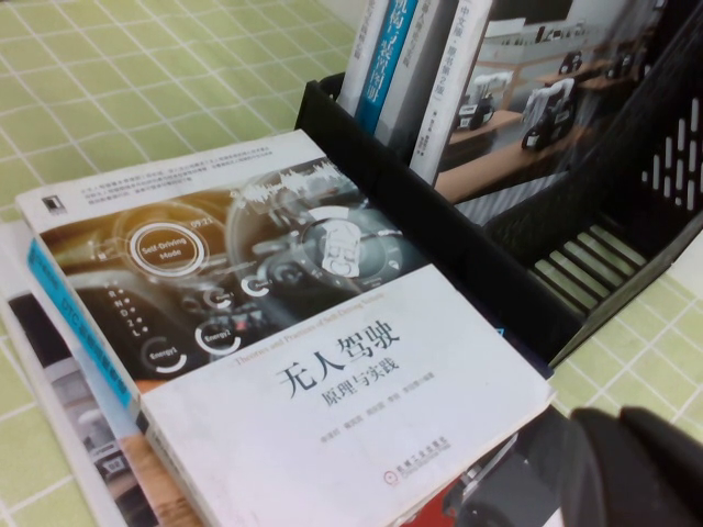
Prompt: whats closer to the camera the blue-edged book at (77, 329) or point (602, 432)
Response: point (602, 432)

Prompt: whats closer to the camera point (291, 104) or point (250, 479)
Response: point (250, 479)

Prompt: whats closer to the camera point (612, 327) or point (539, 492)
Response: point (539, 492)

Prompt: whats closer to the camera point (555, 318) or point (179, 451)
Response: point (179, 451)

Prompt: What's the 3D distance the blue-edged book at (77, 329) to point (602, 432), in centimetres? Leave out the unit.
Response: 29.6

